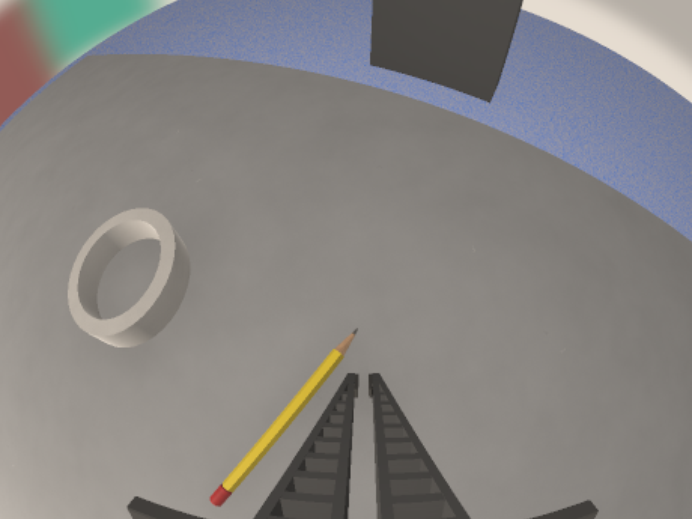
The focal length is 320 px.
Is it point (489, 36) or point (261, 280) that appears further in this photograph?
point (489, 36)

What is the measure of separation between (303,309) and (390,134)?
0.568ft

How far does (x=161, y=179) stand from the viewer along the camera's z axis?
252mm

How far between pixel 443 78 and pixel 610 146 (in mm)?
1012

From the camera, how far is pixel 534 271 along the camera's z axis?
0.197 meters

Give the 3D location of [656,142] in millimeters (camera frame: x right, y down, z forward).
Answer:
(2111, -814, 1361)

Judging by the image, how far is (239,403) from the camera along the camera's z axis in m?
0.161

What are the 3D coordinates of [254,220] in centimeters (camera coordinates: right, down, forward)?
(-6.5, -2.8, 22.4)

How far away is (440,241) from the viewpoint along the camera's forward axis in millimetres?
211

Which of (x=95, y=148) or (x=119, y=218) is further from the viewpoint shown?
(x=95, y=148)

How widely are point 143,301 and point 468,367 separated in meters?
0.195

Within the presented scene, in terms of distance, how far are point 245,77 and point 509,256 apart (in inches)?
13.71

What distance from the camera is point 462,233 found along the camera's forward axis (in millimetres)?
214

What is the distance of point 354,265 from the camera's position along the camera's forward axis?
20.3cm

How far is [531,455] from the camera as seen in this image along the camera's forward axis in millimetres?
138

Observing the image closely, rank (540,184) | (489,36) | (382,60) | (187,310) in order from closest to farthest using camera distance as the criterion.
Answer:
(187,310)
(540,184)
(489,36)
(382,60)

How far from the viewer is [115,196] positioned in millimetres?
246
